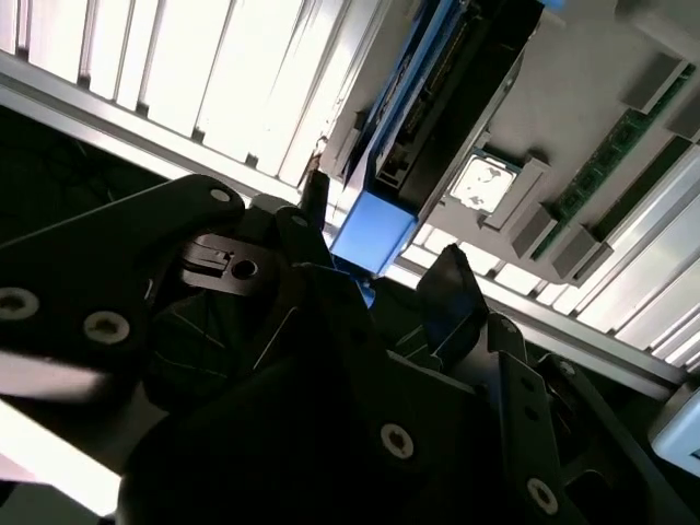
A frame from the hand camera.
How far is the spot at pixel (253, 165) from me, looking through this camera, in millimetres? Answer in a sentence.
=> The range from the camera to the spot at pixel (253, 165) is 307 mm.
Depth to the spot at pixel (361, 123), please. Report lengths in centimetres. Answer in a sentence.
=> The spot at pixel (361, 123) appears at a camera distance of 27.4 cm.
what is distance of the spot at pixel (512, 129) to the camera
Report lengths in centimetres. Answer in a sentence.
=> The distance from the camera to the spot at pixel (512, 129) is 27.2 cm.
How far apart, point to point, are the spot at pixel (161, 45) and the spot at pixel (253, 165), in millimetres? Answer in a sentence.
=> A string stretched from the spot at pixel (161, 45) to the spot at pixel (253, 165) would measure 92 mm.
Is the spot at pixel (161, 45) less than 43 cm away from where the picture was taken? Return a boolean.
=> true
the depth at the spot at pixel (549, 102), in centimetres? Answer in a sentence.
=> The estimated depth of the spot at pixel (549, 102) from the camera is 26.2 cm.
